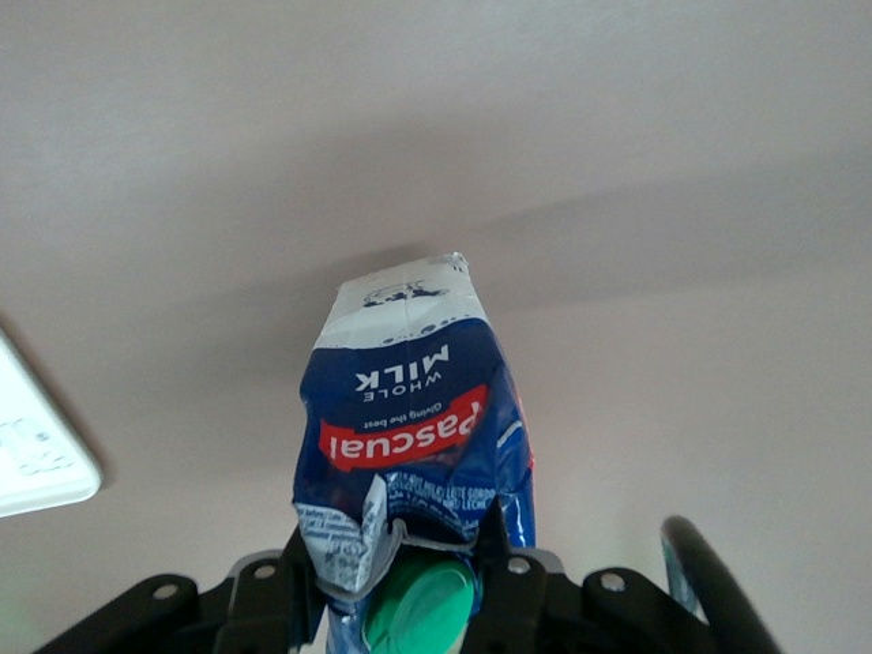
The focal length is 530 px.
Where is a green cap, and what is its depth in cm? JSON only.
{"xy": [416, 615], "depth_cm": 12.1}
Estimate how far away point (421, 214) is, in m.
0.387
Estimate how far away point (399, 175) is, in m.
0.374
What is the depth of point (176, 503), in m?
0.544
